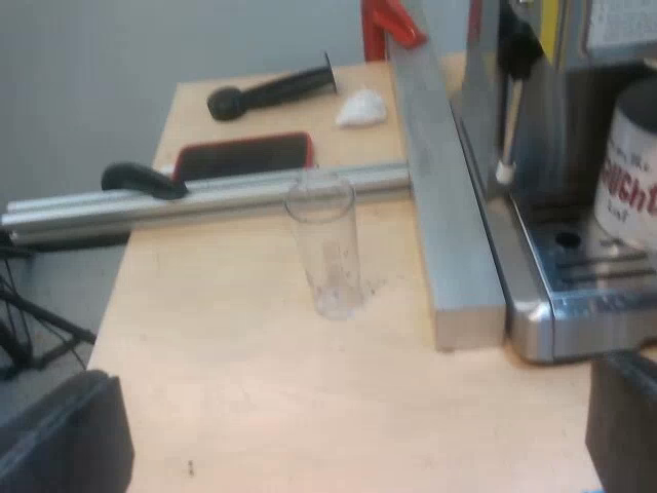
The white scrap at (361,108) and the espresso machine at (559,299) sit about 0.34 metres from each other.
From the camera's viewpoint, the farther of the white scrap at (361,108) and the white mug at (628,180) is the white scrap.
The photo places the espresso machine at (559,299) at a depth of 0.43 metres.
